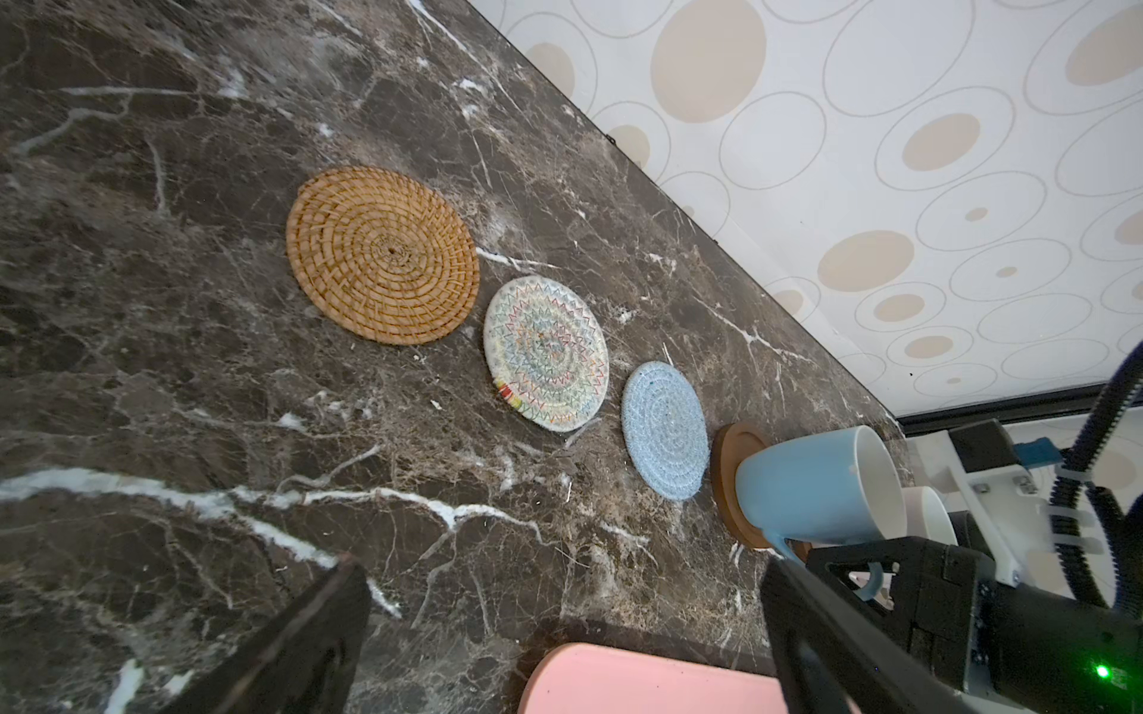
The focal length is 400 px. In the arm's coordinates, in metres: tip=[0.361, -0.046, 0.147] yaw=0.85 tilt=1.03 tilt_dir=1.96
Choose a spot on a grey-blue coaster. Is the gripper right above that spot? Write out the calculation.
Grey-blue coaster: pixel (664, 430)
Where the gripper would land: (392, 567)
Offset right in the image ≈ 0.199 m
Offset up in the image ≈ 0.090 m
Image right, in the arm's axes = (cos(yaw), sin(yaw)) = (cos(0.85), sin(0.85)) = (0.660, 0.751)
Image up, in the arm's axes = (-sin(yaw), cos(yaw)) = (-0.751, 0.660)
Move = offset right × image right + offset up × image up = 0.199 × (0.660, 0.751) + 0.090 × (-0.751, 0.660) = (0.064, 0.209) m
Goal = tip + move = (0.361, -0.046) + (0.064, 0.209) = (0.425, 0.163) m
Distance to move = √(0.064² + 0.209²) = 0.219 m
Lined up (within 0.02 m)? 0.219 ≥ 0.02, so no
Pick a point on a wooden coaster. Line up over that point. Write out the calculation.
Wooden coaster: pixel (727, 463)
Where the gripper would land: (392, 567)
Offset right in the image ≈ 0.280 m
Offset up in the image ≈ 0.073 m
Image right, in the arm's axes = (cos(yaw), sin(yaw)) = (cos(0.85), sin(0.85)) = (0.660, 0.751)
Image up, in the arm's axes = (-sin(yaw), cos(yaw)) = (-0.751, 0.660)
Move = offset right × image right + offset up × image up = 0.280 × (0.660, 0.751) + 0.073 × (-0.751, 0.660) = (0.130, 0.258) m
Goal = tip + move = (0.361, -0.046) + (0.130, 0.258) = (0.491, 0.212) m
Distance to move = √(0.130² + 0.258²) = 0.289 m
Lined up to begin with (within 0.02 m)? 0.289 ≥ 0.02, so no
